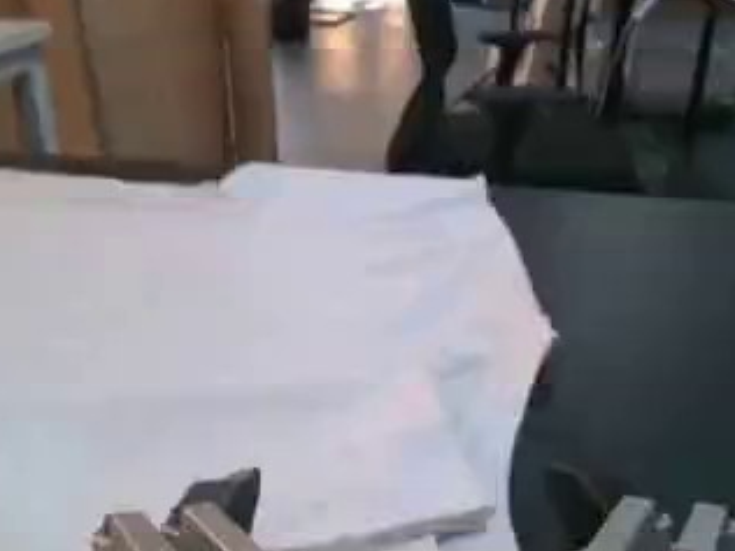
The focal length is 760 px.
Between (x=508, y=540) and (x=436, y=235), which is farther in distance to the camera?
(x=436, y=235)

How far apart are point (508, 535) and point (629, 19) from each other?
212.8cm

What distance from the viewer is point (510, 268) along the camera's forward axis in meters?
0.46

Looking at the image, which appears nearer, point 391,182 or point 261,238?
point 261,238

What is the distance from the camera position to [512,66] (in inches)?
76.09

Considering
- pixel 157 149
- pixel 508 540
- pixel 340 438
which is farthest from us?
pixel 157 149

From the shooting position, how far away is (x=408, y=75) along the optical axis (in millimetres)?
4506

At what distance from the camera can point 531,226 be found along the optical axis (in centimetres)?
51.9

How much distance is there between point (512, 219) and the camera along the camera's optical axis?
52.7 centimetres

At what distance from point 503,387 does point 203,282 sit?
190mm

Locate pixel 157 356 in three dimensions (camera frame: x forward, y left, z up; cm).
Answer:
(37.9, 10.5, -4.1)

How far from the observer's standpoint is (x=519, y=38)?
6.227 feet

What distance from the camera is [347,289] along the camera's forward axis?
17.30 inches

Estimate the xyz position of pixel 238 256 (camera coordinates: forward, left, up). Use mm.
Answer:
(478, 81, 11)

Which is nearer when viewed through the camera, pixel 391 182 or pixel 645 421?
pixel 645 421

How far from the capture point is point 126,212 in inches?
21.37

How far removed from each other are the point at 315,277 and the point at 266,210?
112mm

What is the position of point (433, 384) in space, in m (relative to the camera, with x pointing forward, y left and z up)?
(0.358, -0.031, -0.052)

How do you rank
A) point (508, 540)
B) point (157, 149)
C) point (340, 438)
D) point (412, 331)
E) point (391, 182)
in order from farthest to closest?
point (157, 149) → point (391, 182) → point (412, 331) → point (340, 438) → point (508, 540)

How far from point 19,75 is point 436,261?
3.435ft

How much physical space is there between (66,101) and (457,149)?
137.0cm

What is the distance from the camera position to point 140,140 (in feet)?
8.02

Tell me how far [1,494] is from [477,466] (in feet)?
0.61
